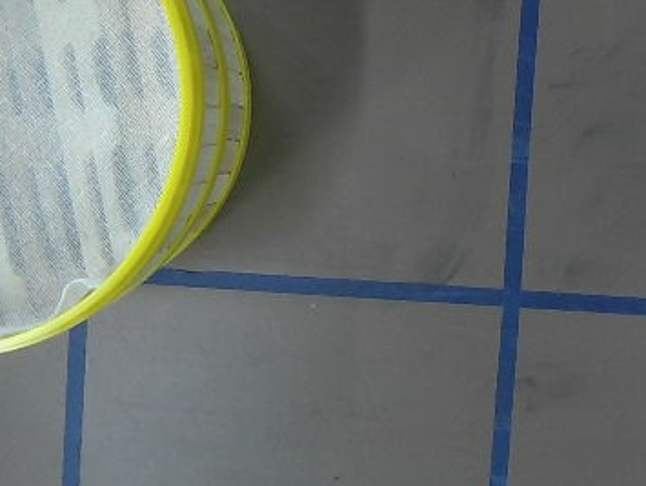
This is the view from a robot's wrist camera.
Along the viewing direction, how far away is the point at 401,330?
That's 47.1 cm.
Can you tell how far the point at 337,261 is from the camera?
The point at 337,261 sits about 47.2 cm away.
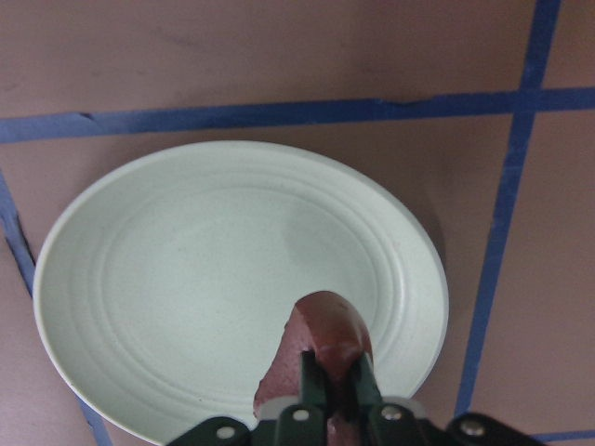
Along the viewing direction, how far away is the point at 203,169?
That's 18.4 cm.
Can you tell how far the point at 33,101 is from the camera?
The point at 33,101 sits about 17.7 cm away.
